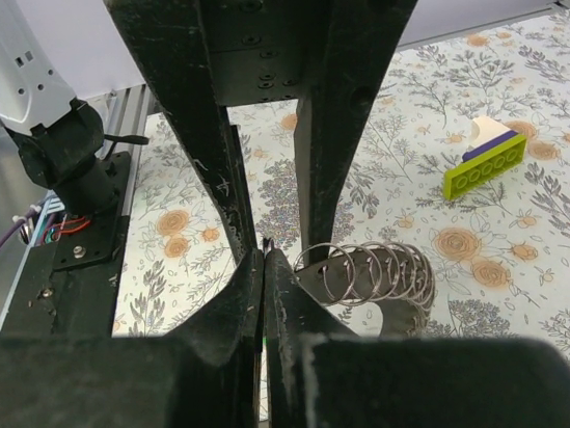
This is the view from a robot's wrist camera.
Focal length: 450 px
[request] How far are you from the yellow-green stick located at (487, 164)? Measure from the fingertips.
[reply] Around 37.5 cm.
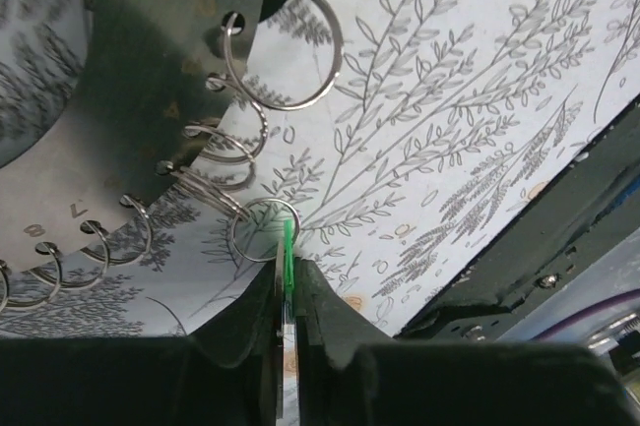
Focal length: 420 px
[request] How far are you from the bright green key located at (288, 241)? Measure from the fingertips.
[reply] Around 1.9 cm.
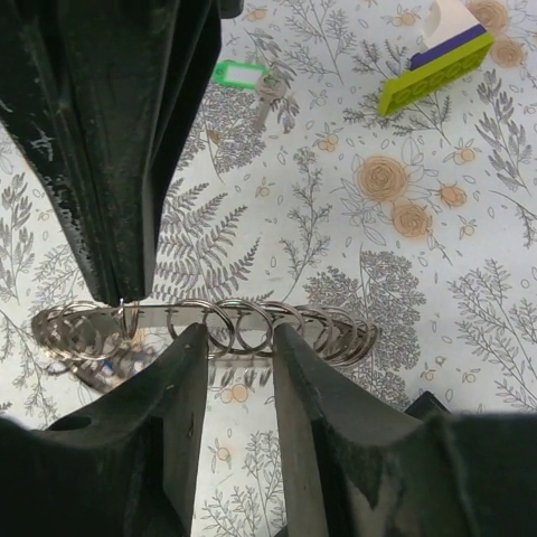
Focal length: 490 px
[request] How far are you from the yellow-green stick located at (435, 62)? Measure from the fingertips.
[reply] Around 32.4 cm.
